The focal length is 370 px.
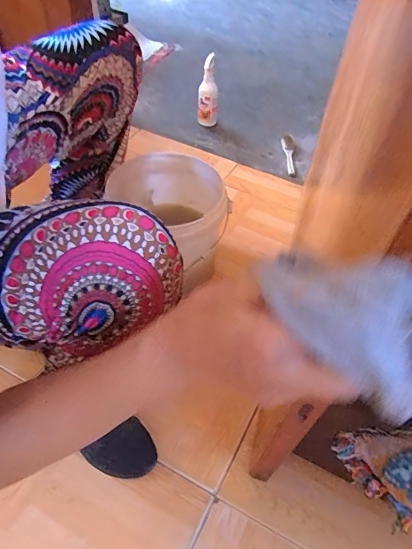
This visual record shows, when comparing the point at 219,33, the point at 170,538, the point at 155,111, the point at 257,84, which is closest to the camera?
the point at 170,538

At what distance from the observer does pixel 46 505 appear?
0.63 metres

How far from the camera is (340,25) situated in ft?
6.74

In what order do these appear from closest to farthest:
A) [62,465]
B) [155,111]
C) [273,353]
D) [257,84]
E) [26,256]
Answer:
[273,353]
[26,256]
[62,465]
[155,111]
[257,84]

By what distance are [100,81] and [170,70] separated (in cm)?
124.8

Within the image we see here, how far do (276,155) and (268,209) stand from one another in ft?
0.90

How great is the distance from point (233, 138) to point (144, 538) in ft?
3.92

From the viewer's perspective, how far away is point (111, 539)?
0.60 m

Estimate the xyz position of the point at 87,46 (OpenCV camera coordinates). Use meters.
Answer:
(-0.189, -0.366, 0.622)

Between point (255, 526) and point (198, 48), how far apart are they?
1976mm

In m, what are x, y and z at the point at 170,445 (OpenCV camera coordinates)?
(-0.065, 0.316, 0.684)

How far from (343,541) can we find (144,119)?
4.535ft

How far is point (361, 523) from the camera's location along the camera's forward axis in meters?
0.61

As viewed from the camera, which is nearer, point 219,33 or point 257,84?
point 257,84

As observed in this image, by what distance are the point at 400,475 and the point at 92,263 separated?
0.41m

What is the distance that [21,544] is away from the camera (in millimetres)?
589

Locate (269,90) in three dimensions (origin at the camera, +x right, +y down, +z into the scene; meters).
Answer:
(0.280, -0.811, 1.663)

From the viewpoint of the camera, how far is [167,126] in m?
1.41

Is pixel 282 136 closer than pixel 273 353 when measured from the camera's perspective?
No

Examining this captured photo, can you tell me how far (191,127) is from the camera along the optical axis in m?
1.41

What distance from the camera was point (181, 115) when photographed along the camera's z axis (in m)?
1.49

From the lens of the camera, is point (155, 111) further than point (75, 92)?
Yes

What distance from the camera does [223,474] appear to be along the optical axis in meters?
0.66
